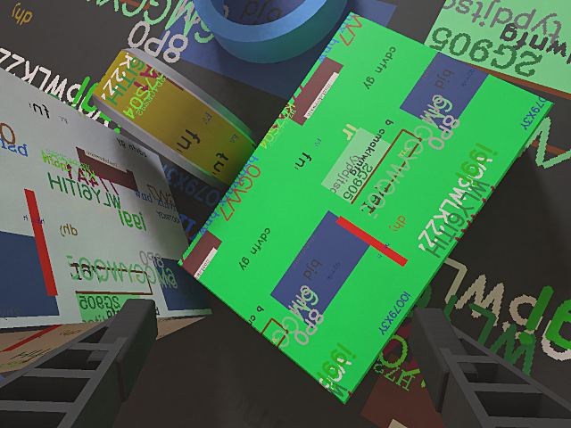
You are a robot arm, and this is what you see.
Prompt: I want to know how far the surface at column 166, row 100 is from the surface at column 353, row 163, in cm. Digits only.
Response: 9

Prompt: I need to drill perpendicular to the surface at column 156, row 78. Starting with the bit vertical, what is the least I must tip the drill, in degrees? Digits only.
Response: 12

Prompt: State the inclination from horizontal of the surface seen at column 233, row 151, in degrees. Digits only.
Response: 81

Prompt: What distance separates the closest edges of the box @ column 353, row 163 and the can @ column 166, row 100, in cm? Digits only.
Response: 1

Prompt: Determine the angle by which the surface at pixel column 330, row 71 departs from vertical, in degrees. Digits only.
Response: 90

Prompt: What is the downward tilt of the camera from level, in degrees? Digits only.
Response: 70

